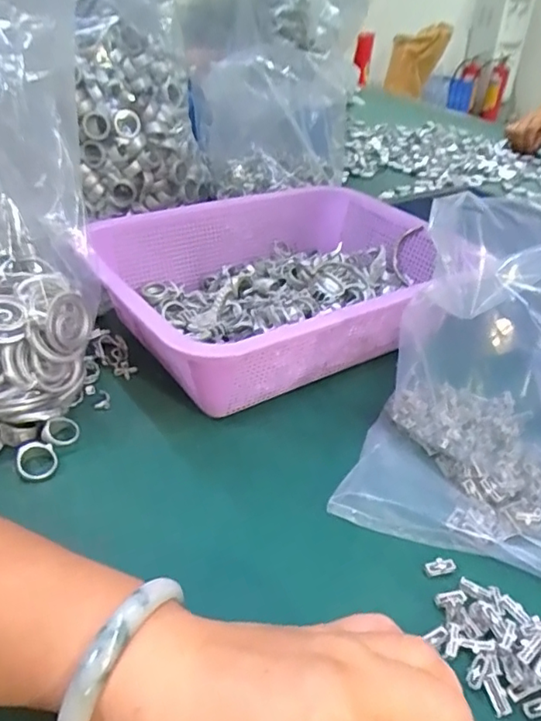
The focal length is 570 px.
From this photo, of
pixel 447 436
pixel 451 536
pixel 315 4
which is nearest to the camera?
pixel 451 536

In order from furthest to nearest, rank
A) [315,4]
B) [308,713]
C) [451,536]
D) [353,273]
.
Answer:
1. [315,4]
2. [353,273]
3. [451,536]
4. [308,713]

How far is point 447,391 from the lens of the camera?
0.42m

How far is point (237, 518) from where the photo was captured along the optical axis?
13.25 inches

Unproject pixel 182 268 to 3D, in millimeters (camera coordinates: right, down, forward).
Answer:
(-86, -90, 558)

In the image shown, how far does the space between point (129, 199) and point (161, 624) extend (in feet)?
1.59

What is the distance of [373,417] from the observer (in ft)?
1.38

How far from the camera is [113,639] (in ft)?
0.64

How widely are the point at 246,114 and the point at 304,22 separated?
0.89m

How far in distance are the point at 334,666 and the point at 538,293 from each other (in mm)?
218

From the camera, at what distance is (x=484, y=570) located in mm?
322

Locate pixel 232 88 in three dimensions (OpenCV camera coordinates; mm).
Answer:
(-40, -292, 615)

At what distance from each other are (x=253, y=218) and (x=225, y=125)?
15.8 centimetres

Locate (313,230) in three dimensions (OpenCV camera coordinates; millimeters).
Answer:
(45, -137, 602)

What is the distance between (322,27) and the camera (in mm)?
1434

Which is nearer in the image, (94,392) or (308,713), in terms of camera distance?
(308,713)

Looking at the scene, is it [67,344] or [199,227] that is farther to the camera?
[199,227]

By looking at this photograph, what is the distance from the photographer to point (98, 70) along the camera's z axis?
55.5 centimetres

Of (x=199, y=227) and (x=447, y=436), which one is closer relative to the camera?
(x=447, y=436)

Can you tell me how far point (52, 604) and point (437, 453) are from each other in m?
0.27

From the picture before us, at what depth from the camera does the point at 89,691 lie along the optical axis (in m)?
0.19

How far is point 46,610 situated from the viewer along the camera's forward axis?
0.691ft

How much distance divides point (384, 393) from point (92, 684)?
0.31 metres
